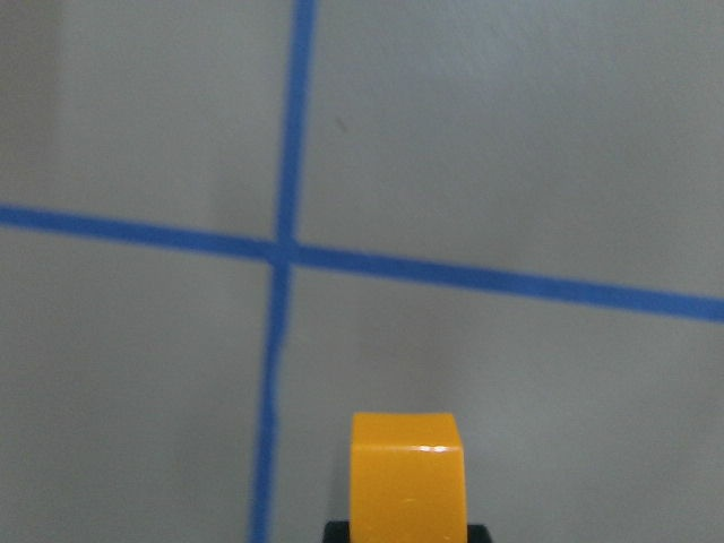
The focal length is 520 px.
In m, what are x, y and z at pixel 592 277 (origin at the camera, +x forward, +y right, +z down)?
(0.221, 0.097, 0.003)

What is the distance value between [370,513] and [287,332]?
4.42 inches

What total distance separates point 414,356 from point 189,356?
103mm

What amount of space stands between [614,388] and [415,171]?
12.7 centimetres

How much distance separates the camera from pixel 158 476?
9.68 inches

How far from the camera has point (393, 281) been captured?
22.8cm

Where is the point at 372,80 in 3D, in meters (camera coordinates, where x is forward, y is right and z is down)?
(0.221, 0.004, -0.080)

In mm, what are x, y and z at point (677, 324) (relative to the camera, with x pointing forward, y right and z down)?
(220, 132, 23)

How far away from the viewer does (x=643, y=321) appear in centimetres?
22.2

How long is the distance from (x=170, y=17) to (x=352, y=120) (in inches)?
3.58

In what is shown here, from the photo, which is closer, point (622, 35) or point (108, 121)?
point (622, 35)

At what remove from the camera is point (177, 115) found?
229 mm

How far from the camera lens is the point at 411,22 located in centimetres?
21.7

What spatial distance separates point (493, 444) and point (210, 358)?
132 millimetres

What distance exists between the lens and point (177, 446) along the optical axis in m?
0.24

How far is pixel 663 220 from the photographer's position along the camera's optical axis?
217 mm

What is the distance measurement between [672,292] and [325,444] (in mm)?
164

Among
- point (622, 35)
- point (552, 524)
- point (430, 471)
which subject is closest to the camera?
point (430, 471)

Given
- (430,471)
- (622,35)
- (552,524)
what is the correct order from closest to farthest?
(430,471)
(622,35)
(552,524)

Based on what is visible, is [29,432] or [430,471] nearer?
[430,471]

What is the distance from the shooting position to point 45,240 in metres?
0.24

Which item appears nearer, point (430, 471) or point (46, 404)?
point (430, 471)

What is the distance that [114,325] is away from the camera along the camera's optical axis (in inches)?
9.50
